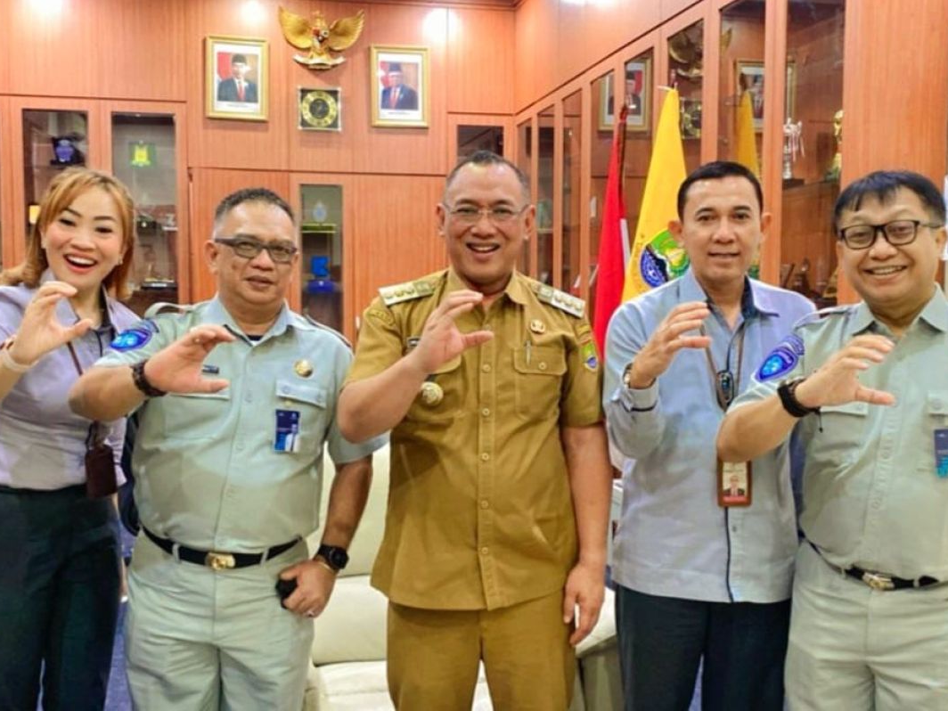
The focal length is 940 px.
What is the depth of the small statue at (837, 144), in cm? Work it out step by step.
Opposite edges: (840, 108), (832, 179)
True size ≈ 22.6 cm
Apparent size = √((840 − 832)² + (179 − 108)²) = 71 px
Distance from the camera = focal length × true size / apparent size = 940 × 22.6 / 71 = 299.2 cm
